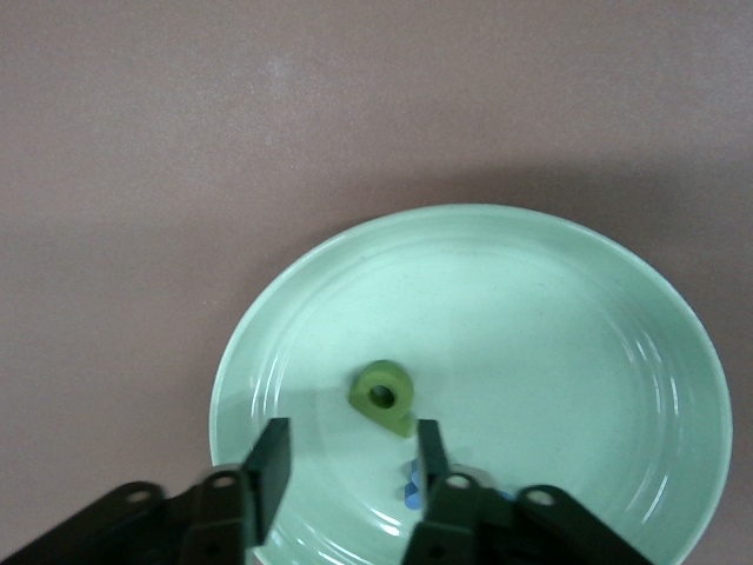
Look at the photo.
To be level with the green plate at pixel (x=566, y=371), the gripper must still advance 2.6 cm.
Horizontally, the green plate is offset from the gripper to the right.
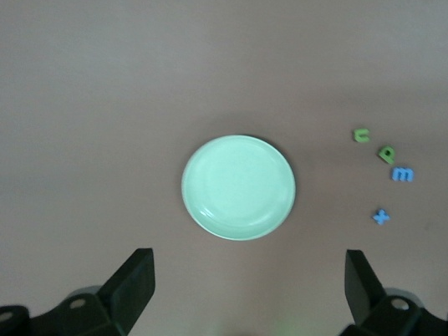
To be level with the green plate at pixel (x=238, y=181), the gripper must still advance 43.4 cm.
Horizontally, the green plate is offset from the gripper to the left.
